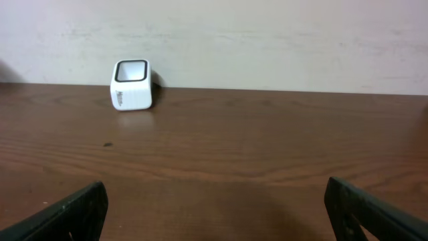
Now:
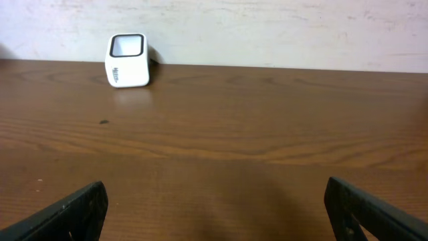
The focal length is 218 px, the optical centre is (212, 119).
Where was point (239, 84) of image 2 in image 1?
[238, 107]
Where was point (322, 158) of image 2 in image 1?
[319, 180]
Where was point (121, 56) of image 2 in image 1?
[125, 81]
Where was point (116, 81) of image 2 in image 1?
[120, 104]
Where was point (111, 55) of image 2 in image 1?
[116, 80]
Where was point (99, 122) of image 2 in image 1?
[104, 145]
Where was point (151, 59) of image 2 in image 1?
[154, 83]
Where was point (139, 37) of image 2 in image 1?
[143, 63]
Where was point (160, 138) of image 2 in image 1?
[162, 160]
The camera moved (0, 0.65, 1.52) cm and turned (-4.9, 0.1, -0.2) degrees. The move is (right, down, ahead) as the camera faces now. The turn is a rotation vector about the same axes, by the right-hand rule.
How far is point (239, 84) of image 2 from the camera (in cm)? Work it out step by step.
Same point in image 1: (238, 107)
Lens distortion: small
Without the rotation = (238, 107) rotated by (4.9, -0.1, 0.2) degrees = (238, 88)
Parallax in y = 88 − 84 = 4 px, too small to triangulate
Depth by eye ≈ 48.8 cm
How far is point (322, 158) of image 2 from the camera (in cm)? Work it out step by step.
Same point in image 1: (319, 180)
Lens distortion: small
Without the rotation = (319, 180) rotated by (4.9, -0.1, 0.2) degrees = (316, 161)
Parallax in x = 316 − 322 = -6 px, too small to triangulate
Depth by eye ≈ 31.0 cm
